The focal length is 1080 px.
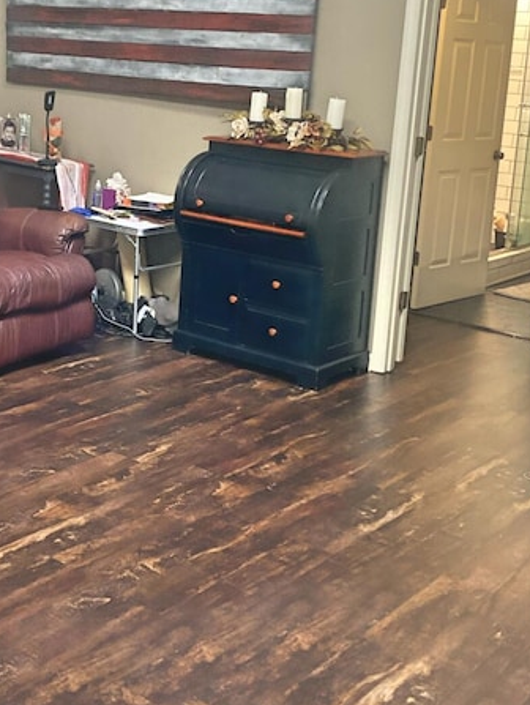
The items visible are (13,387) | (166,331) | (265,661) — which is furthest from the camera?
(166,331)

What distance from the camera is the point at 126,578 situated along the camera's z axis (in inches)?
117

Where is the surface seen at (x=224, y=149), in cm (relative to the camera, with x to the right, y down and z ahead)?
(-18, -91, 478)

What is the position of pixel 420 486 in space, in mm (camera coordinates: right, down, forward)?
(513, 442, 3728)

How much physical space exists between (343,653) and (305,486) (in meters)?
0.99

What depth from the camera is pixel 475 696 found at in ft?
8.51

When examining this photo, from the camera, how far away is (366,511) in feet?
11.5

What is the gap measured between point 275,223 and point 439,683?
91.4 inches

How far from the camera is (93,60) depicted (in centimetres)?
556

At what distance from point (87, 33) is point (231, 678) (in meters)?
3.92

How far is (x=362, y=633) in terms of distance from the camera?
110 inches

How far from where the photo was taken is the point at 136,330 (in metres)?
5.23

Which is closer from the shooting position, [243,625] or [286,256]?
[243,625]

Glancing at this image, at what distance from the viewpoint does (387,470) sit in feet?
12.6

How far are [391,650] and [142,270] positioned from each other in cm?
310

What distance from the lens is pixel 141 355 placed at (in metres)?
4.94

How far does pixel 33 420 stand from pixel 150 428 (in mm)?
440

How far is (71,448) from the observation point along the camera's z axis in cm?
380

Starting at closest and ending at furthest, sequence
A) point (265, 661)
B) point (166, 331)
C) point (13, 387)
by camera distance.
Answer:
1. point (265, 661)
2. point (13, 387)
3. point (166, 331)

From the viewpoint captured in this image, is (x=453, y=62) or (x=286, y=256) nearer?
(x=286, y=256)

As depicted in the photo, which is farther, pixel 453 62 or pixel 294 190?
pixel 453 62

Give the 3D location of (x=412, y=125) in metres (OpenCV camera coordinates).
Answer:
(0.63, -0.98, 4.68)

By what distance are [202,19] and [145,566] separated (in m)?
3.01
